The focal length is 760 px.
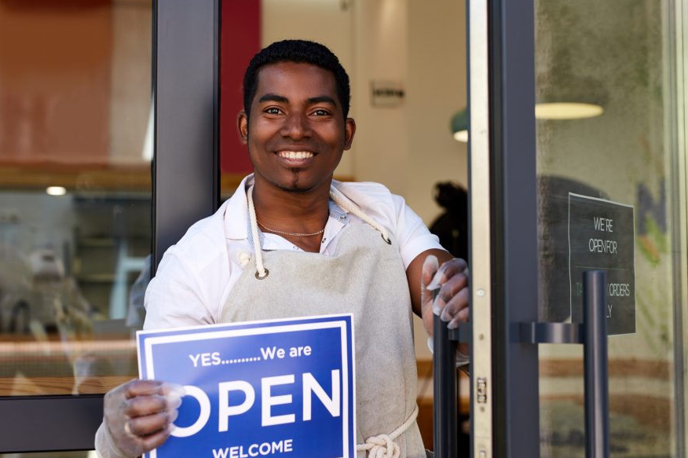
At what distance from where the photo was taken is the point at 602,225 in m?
1.23

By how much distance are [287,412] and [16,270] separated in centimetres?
416

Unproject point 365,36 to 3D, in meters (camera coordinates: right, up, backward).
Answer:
(0.16, 1.47, -5.85)

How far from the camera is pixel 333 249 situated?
132 centimetres

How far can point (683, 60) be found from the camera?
1472 millimetres

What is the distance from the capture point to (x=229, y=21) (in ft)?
17.3

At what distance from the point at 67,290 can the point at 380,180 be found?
91.5 inches

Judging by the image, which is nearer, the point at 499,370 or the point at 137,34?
the point at 499,370

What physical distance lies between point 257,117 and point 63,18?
3.82 m

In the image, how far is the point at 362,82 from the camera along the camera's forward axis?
5.82 metres

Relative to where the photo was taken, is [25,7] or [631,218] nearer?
[631,218]

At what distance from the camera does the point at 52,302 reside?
4.72m

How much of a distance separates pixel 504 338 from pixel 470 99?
0.31m

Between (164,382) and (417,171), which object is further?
(417,171)

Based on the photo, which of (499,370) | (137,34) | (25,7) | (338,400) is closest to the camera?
(499,370)

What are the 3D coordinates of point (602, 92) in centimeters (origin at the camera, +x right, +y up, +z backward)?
(43, 23, -127)

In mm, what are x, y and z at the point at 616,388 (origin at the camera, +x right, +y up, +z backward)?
(439, -257, -1230)

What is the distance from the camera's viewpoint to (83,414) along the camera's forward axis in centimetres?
134

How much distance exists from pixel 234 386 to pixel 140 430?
140mm

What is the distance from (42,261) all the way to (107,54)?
4.46ft

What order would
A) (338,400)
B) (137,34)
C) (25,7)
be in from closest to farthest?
(338,400) < (137,34) < (25,7)

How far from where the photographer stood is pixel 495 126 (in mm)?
963

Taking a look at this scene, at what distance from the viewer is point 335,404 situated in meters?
1.13
